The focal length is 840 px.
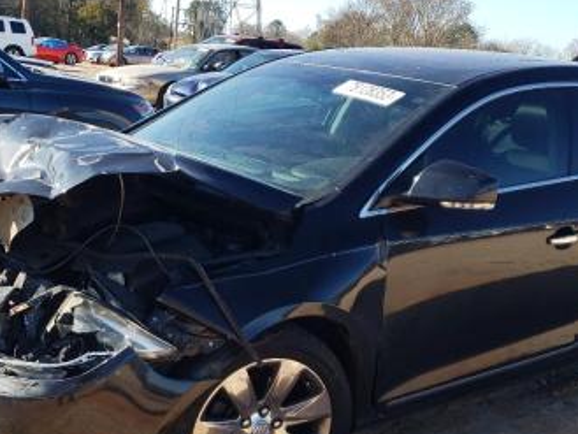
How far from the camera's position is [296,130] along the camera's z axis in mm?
3786

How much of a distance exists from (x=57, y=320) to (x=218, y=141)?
54.2 inches

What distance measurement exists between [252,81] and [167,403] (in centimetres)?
221

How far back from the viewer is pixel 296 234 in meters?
3.03

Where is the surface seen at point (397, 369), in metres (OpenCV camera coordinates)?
(0.44, 0.62, 3.35)

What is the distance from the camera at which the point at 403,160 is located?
3369 mm

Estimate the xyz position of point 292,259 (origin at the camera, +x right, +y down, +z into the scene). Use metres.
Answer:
(0.01, 0.15, 2.99)

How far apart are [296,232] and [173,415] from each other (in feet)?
2.58

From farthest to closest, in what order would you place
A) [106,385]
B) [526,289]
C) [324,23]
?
[324,23], [526,289], [106,385]

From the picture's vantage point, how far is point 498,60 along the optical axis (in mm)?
4188

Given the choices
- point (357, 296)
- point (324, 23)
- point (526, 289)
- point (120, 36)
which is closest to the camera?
point (357, 296)

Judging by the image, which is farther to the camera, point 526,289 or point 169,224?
point 526,289

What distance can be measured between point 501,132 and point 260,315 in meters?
1.55

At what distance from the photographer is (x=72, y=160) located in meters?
2.78

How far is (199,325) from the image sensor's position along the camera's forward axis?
2.73 meters

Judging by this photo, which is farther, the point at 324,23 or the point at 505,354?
the point at 324,23

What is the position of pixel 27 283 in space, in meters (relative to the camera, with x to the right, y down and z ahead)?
(-0.88, 0.23, 2.86)

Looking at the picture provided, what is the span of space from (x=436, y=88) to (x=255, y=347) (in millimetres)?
1524

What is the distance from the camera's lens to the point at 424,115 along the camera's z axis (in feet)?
11.6

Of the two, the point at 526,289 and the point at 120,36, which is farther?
the point at 120,36

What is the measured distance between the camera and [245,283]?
2.84m

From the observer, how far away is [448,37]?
5754cm

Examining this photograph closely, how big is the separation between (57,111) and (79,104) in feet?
0.70
